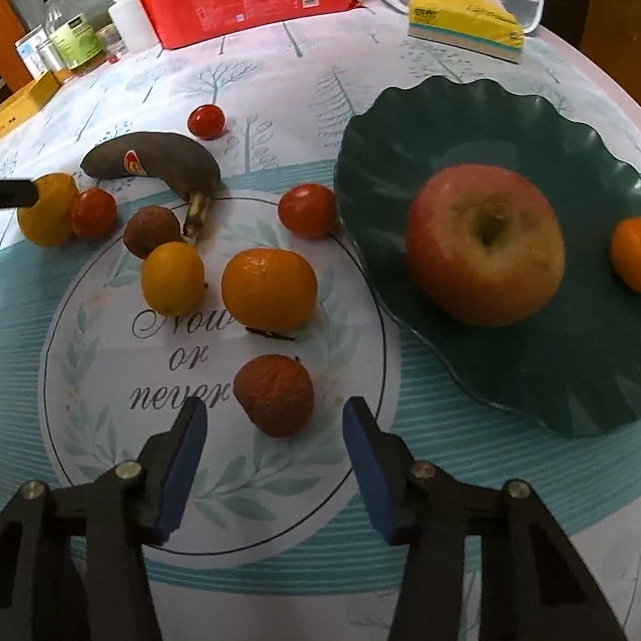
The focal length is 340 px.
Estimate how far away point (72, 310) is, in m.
0.187
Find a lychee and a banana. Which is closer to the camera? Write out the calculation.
Lychee: at (273, 395), depth: about 11.7 cm
Banana: at (154, 163), depth: about 19.3 cm
Depths: 11.7 < 19.3
Answer: lychee
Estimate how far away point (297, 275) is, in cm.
12.9
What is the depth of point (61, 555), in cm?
5.3
